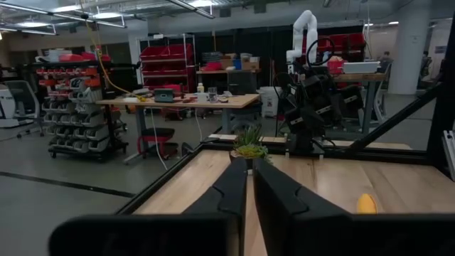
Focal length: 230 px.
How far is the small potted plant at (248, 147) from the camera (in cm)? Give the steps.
Physical size ≈ 9.4 cm
Edge pixels: (230, 154), (260, 144)
Size in pixels = √((260 − 230)² + (154 − 144)²) = 32 px
Distance = focal length × physical size ÷ size in pixels = 230 × 9.4 ÷ 32 = 67.6 cm
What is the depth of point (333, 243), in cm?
4.1
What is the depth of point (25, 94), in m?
3.777
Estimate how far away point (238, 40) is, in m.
4.891
